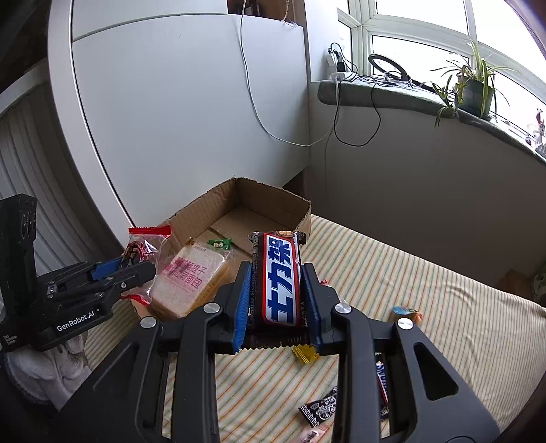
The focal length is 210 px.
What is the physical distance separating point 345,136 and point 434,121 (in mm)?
291

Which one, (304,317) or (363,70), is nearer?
(304,317)

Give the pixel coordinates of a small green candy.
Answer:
(219,243)

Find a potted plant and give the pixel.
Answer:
[476,89]

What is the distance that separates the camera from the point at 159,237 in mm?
175

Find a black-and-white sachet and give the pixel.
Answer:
(319, 411)

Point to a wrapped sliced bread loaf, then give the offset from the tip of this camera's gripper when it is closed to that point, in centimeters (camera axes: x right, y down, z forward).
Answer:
(188, 279), offset (-10.1, 3.9, 9.4)

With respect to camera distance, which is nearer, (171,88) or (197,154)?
(171,88)

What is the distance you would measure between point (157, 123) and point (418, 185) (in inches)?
26.87

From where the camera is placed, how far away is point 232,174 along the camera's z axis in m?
0.476

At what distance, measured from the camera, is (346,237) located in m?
0.316

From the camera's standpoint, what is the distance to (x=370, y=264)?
0.895 ft

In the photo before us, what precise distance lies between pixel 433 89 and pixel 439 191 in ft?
2.343

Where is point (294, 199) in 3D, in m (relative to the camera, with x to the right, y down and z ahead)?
(0.029, -0.023, 0.307)

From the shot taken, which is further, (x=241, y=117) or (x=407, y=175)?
(x=407, y=175)

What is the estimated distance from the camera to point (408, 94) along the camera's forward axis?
420mm

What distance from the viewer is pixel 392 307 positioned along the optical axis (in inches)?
8.27

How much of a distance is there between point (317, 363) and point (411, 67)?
55.72 inches

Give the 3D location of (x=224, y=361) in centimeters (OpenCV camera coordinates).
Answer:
(-5.5, 16.2, 18.7)

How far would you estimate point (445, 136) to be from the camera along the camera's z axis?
401mm

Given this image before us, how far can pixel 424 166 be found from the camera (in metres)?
0.489
